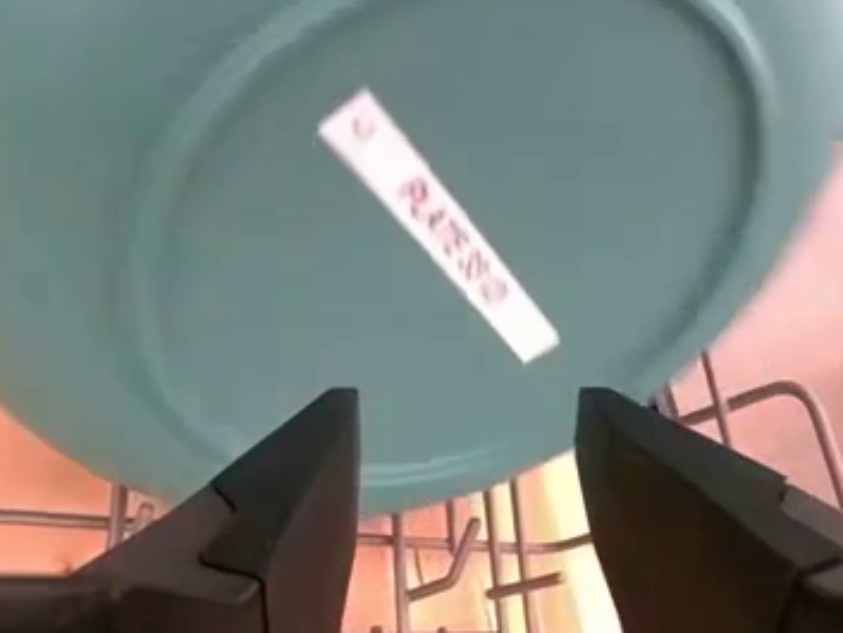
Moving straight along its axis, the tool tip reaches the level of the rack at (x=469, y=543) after 153 mm.
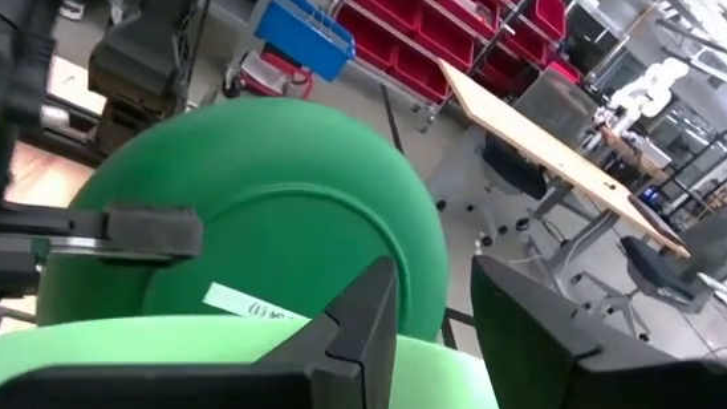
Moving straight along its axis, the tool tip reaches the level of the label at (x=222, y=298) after 64 mm.
